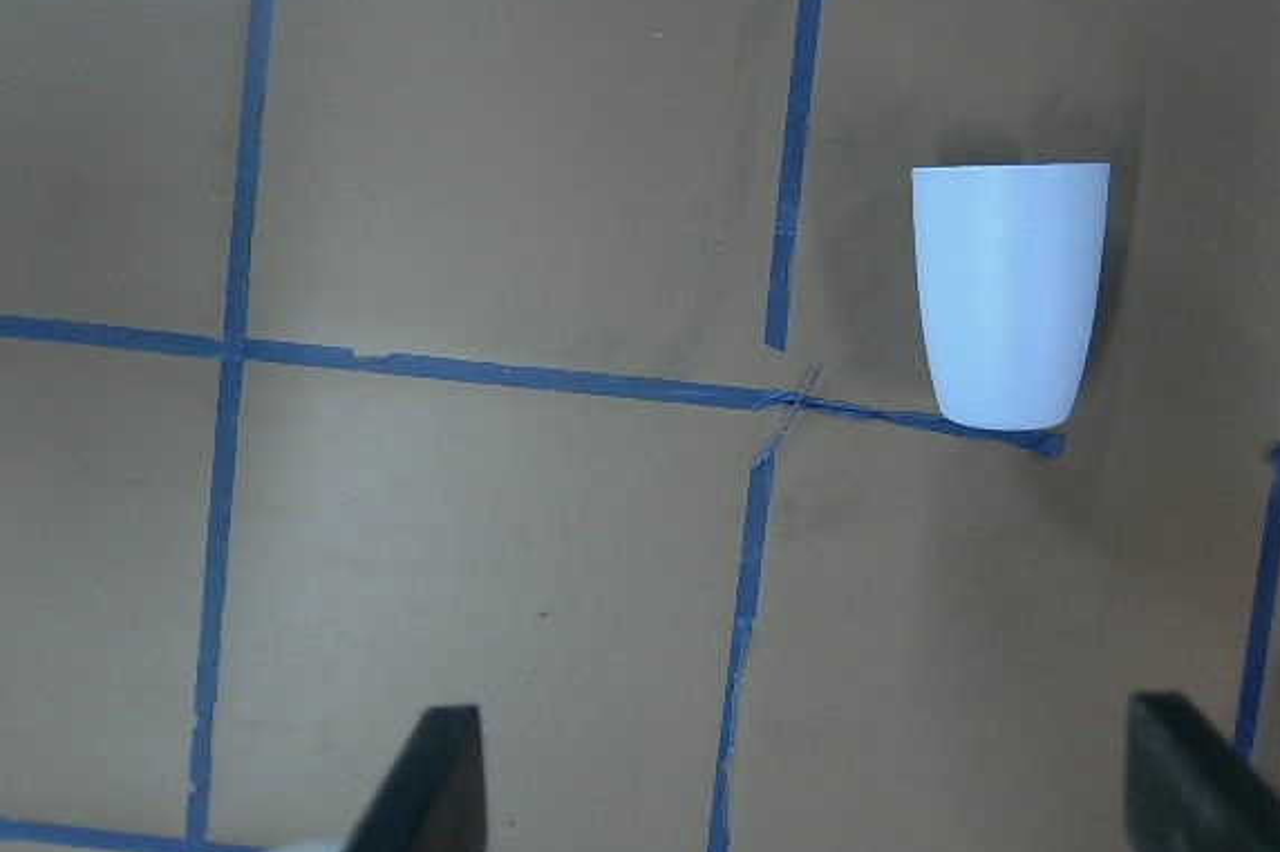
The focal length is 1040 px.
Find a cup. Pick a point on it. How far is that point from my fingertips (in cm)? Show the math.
Where the fingertips would meet: at (798, 722), depth ≈ 16.0 cm
Cup: at (1008, 233), depth ≈ 39.9 cm
Ahead = object depth - fingertip depth = 39.9 - 16.0 = 23.9 cm
Right of the fingertips ≈ 9.9 cm
Down from the fingertips ≈ -10.2 cm
Distance = √(ahead² + right² + down²) = √(23.9² + 9.9² + (-10.2)²) = 27.8 cm
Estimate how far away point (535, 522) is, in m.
0.470
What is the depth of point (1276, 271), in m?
0.466
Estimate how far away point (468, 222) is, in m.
0.464
